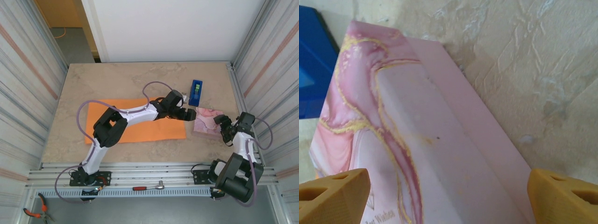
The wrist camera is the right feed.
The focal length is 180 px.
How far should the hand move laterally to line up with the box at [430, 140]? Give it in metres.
0.009 to the left

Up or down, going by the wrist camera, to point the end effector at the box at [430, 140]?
up

